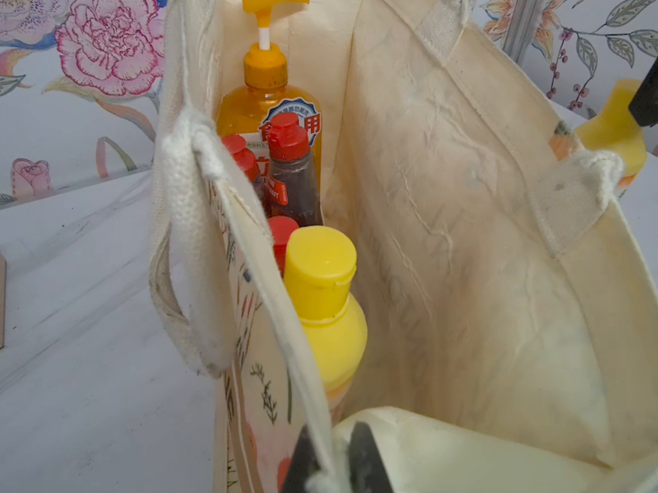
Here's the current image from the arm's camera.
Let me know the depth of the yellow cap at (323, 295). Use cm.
about 15 cm
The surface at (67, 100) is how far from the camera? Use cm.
about 52 cm
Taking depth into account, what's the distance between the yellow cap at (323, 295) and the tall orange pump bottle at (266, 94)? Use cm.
about 22 cm
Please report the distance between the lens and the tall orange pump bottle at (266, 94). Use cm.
about 31 cm
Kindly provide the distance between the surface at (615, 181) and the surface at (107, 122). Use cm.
about 60 cm
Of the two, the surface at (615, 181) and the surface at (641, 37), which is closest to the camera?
the surface at (615, 181)
